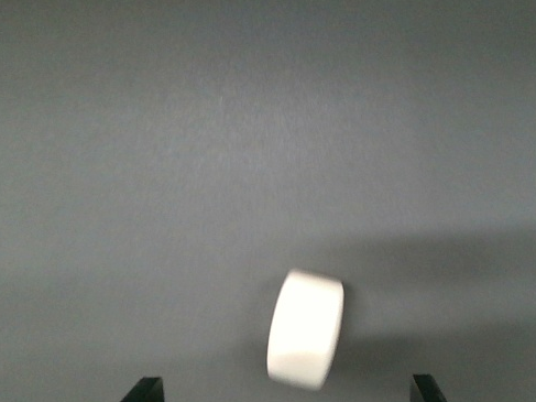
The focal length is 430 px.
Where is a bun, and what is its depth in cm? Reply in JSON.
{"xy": [306, 329], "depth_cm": 22.0}
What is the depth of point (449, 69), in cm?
24.5
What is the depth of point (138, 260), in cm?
26.9
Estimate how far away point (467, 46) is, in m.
0.243
